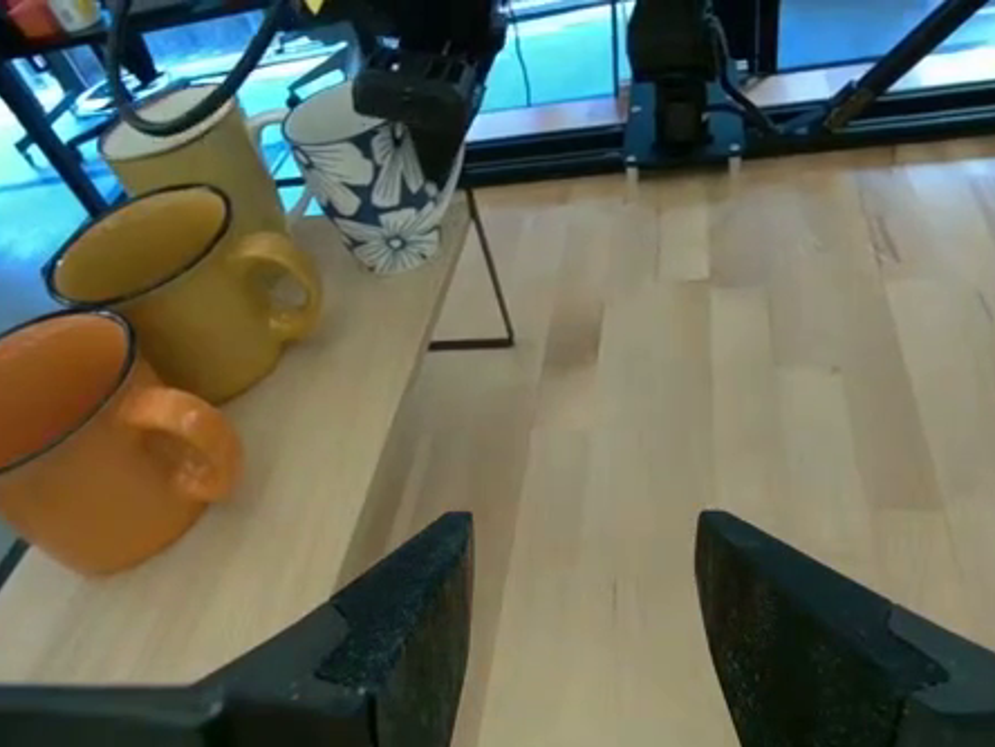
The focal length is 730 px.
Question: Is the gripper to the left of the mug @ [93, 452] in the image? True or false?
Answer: False.

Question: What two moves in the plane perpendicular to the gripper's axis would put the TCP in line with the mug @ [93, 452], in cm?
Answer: Left by 20 cm and down by 7 cm.

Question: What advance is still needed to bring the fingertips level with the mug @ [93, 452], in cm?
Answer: 20 cm.

